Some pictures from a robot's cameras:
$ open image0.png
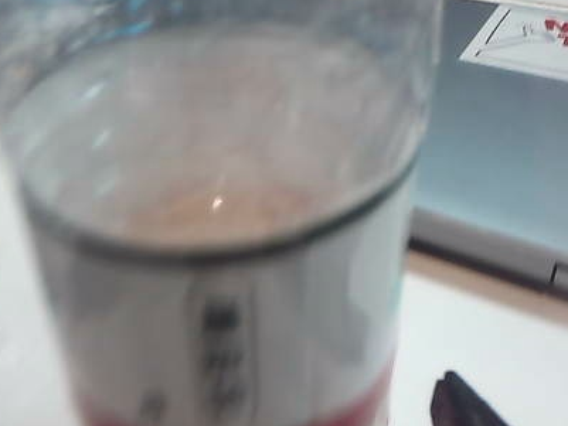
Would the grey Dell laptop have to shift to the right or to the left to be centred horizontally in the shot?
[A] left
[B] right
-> [A] left
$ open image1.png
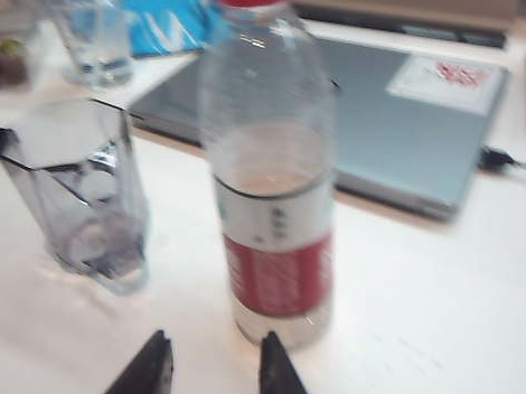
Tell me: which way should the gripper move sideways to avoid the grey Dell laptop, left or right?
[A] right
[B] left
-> [B] left
